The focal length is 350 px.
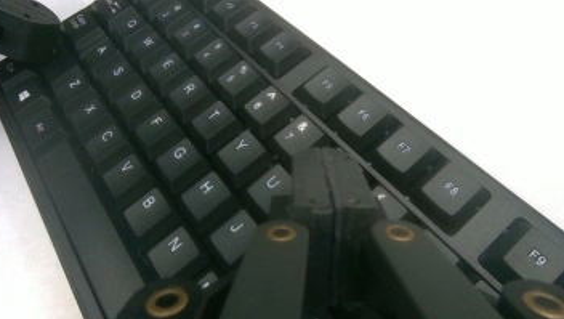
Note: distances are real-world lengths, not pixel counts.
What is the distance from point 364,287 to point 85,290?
9.6cm

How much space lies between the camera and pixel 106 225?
12.4 cm

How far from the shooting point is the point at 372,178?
11.6cm

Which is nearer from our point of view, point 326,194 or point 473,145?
point 326,194

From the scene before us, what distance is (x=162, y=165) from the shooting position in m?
0.128

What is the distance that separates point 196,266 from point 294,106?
0.066 m

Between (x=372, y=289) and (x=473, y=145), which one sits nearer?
(x=372, y=289)

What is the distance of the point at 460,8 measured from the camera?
170 mm

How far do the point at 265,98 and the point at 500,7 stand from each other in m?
0.129

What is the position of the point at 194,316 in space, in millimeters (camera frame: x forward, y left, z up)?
(53, 13, -24)

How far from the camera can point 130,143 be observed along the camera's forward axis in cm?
14.0

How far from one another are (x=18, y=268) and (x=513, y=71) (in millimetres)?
223

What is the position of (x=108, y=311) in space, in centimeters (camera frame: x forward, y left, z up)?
(11.1, 5.5, -4.8)

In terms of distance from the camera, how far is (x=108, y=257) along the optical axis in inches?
4.68

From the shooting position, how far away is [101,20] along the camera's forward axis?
17.8 centimetres

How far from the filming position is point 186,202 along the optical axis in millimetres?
120

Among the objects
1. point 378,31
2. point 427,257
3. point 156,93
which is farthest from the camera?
point 378,31
